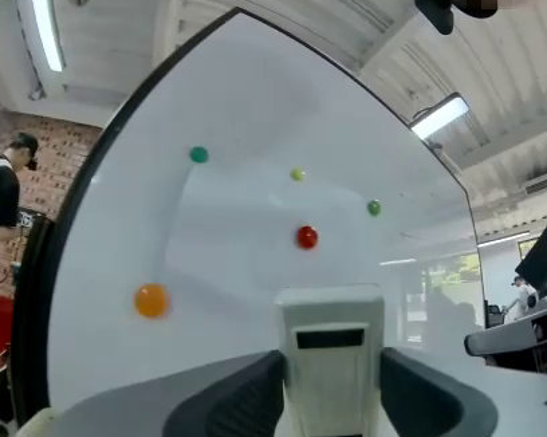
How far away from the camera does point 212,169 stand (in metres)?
0.259

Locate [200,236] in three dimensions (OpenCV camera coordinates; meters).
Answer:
(-0.080, 0.018, 0.225)

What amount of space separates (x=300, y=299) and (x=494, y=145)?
2937mm

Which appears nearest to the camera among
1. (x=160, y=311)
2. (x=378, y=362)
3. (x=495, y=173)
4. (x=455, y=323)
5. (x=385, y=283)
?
(x=378, y=362)

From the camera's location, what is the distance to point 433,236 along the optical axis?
1.476ft

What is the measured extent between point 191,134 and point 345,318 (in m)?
0.277

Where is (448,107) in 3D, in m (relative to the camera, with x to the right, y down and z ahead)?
(1.228, -0.904, 1.075)

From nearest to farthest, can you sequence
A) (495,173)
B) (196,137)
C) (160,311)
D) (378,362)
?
(378,362) < (160,311) < (196,137) < (495,173)

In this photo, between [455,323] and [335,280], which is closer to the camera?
[335,280]

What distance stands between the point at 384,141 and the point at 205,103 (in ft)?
1.440

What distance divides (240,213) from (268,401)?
0.667ft

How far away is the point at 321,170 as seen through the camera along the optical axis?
1.105 ft

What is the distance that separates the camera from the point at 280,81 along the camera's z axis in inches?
15.03

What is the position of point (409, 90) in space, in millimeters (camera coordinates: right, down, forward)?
(1132, -1223, 1426)

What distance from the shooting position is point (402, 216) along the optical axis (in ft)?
1.326

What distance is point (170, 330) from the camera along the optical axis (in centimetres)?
18.0

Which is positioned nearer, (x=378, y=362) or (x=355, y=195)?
(x=378, y=362)

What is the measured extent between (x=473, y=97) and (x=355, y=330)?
2417mm

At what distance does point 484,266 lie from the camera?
3028mm

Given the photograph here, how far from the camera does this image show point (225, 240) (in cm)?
23.4

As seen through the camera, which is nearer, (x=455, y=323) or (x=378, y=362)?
(x=378, y=362)

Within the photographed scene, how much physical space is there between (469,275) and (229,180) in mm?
866

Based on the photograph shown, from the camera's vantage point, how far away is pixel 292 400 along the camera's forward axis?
0.082 meters
